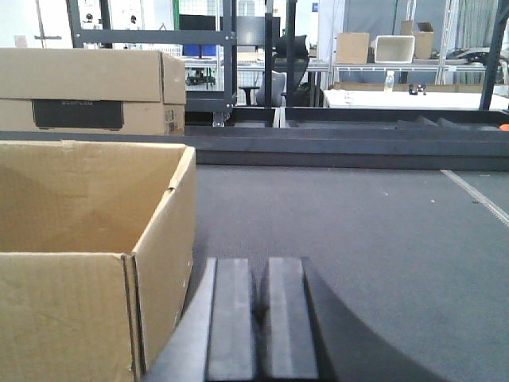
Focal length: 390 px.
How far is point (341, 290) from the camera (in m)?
0.56
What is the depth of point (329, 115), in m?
1.84
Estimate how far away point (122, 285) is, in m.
0.28
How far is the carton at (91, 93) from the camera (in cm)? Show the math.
Actual span ≈ 21.4 cm
Edge pixels: (91, 131), (93, 49)
Span in pixels = √((93 − 91)² + (131 − 49)²) = 82 px
Depth = focal length × actual span / span in pixels = 390 × 21.4 / 82 = 101.8 cm
